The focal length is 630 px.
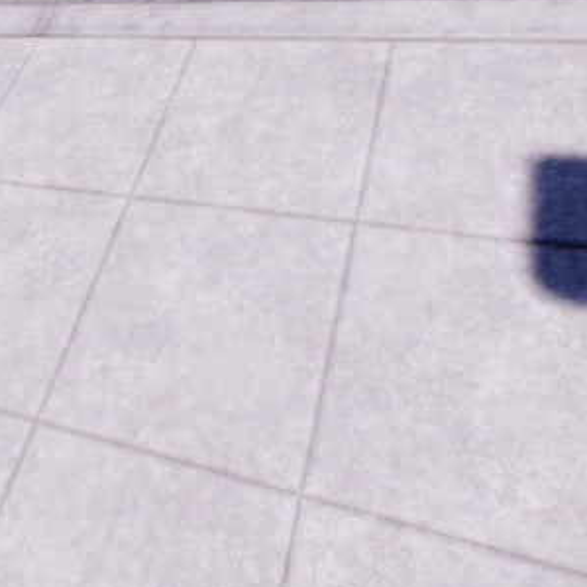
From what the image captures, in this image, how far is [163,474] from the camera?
2734mm

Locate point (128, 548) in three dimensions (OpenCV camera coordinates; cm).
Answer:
(-67, 99, 263)

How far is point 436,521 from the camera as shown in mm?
2540

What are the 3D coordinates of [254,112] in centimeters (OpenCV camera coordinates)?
(-23, -105, 351)

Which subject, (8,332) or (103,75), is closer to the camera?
(8,332)

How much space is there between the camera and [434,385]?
8.99ft

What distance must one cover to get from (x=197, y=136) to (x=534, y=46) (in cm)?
190

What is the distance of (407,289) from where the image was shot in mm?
2930

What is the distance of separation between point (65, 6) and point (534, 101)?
10.6ft

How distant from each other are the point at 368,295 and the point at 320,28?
1.79 m

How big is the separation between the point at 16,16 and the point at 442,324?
375 cm

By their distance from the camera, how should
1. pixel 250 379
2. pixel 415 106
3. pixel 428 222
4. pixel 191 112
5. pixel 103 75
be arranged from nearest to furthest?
pixel 250 379 < pixel 428 222 < pixel 415 106 < pixel 191 112 < pixel 103 75

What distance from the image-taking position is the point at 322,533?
257 cm

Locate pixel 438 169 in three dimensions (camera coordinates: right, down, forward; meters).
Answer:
(0.70, -0.63, 3.17)

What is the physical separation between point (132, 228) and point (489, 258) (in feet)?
5.81

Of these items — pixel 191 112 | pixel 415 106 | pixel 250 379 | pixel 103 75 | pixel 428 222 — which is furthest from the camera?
pixel 103 75

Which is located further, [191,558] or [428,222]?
[428,222]

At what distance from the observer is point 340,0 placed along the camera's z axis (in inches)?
160

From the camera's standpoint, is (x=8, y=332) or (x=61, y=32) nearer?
(x=8, y=332)

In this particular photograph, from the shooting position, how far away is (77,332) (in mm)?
3071

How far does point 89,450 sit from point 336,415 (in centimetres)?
109

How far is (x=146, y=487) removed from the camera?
2.72m

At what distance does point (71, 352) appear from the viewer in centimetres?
303
